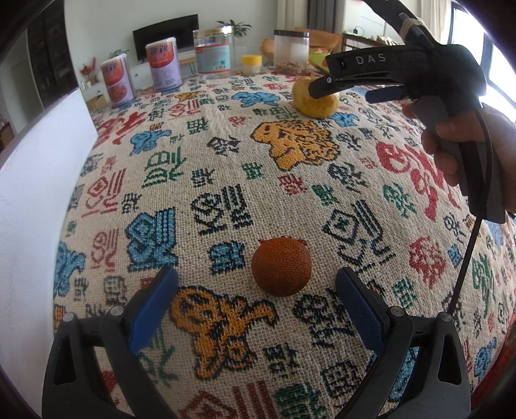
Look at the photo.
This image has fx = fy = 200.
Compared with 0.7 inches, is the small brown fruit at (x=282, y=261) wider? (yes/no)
Yes

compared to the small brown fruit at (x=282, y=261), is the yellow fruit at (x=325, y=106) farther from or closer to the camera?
Farther

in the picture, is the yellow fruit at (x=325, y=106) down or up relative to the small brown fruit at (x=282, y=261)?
Up

